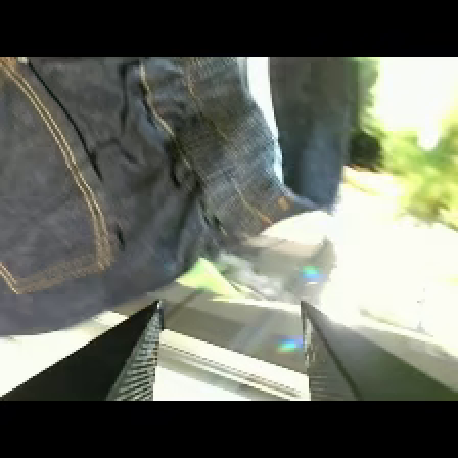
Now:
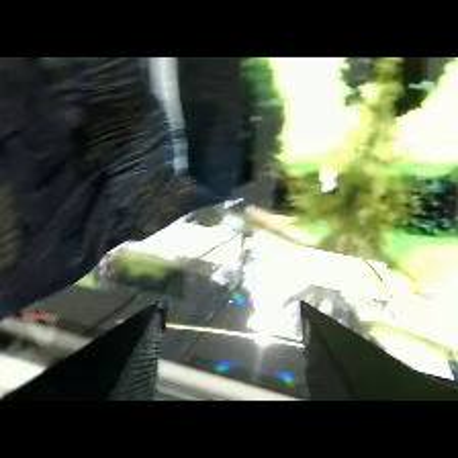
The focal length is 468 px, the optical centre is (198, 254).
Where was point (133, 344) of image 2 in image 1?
on the gripper
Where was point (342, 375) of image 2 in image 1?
on the gripper
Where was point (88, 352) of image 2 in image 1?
on the gripper
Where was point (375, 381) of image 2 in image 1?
on the gripper
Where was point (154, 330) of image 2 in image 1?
on the gripper
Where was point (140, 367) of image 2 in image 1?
on the gripper
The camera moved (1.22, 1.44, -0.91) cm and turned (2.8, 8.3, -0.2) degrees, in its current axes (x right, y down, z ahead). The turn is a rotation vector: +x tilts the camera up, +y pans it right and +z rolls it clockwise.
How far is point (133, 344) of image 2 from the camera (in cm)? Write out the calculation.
Same point in image 1: it moves with the camera, so can't triangulate
Depth by eye ≈ 13.4 cm
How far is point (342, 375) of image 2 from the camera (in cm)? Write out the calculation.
Same point in image 1: it moves with the camera, so can't triangulate
Depth by eye ≈ 13.0 cm
